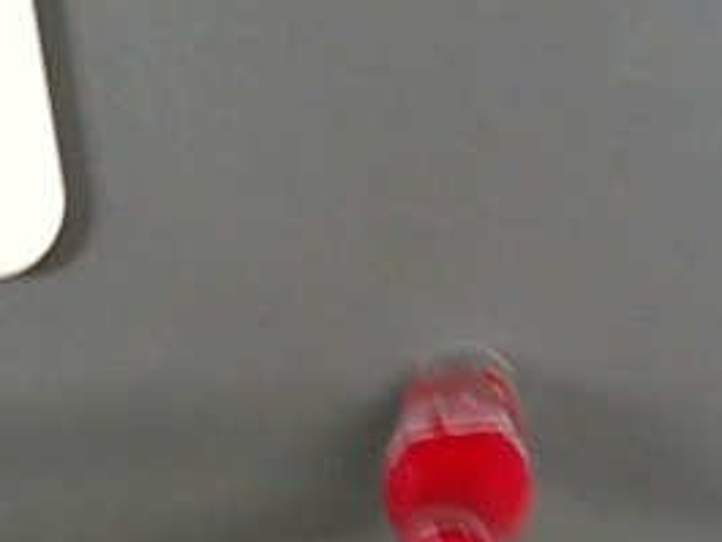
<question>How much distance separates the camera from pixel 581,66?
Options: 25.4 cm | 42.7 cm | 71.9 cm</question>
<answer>42.7 cm</answer>
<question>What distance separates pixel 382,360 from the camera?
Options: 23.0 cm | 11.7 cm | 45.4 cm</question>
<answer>45.4 cm</answer>
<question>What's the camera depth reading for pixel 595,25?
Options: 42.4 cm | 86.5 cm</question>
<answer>42.4 cm</answer>
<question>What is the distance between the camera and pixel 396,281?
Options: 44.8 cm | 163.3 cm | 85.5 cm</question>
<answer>44.8 cm</answer>
